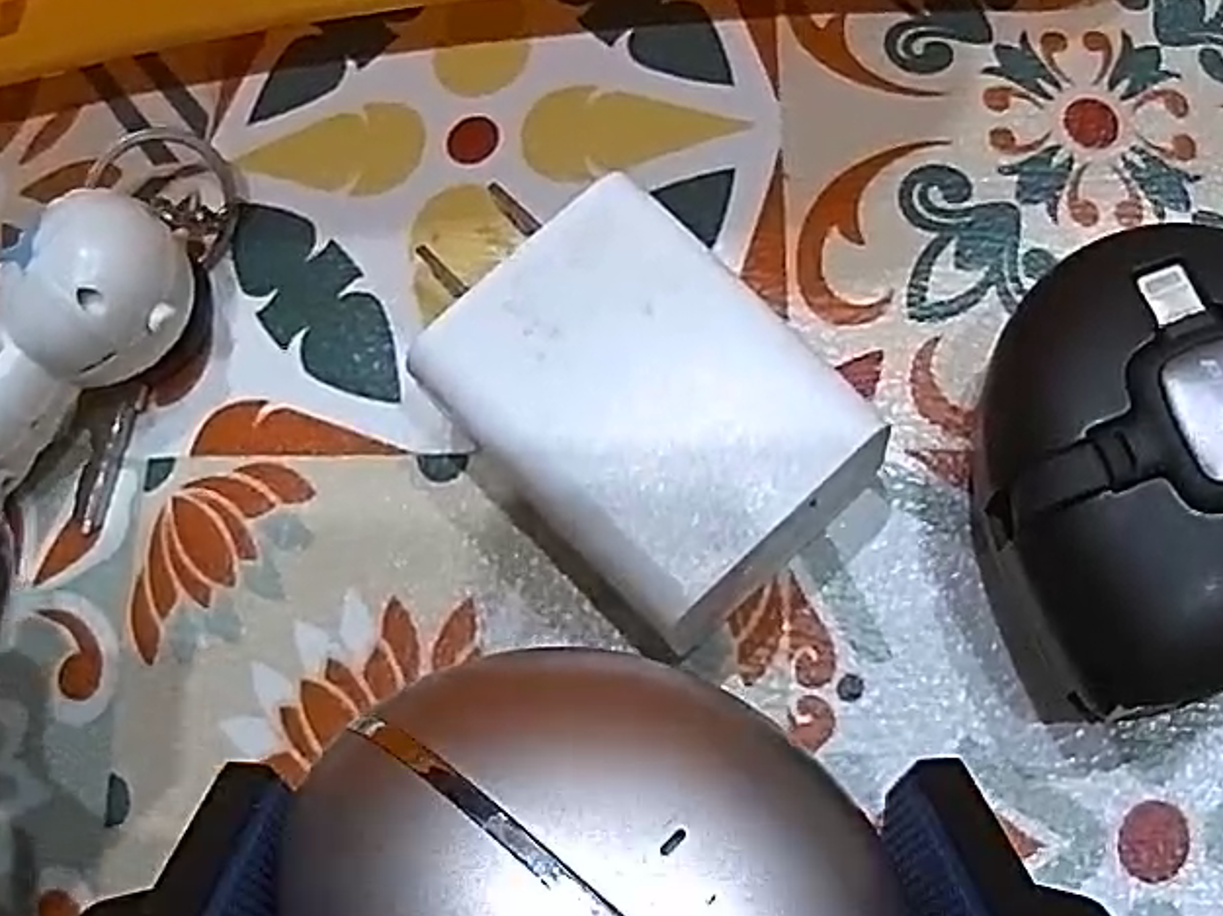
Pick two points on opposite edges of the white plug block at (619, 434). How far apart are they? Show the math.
True size ≈ 3.5 cm
Edge pixels: (539, 519), (752, 295)
Size in pixels = sqrt((752 - 539)^2 + (519 - 295)^2) = 309 px
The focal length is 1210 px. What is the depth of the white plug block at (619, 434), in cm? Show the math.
Distance from the camera = focal length * true size / size in pixels = 1210 * 3.5 / 309 = 13.7 cm
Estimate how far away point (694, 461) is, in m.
0.132
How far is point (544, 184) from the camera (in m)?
0.172
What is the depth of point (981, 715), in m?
0.139
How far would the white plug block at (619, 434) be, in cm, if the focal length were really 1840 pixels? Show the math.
Distance from the camera = focal length * true size / size in pixels = 1840 * 3.5 / 309 = 20.8 cm
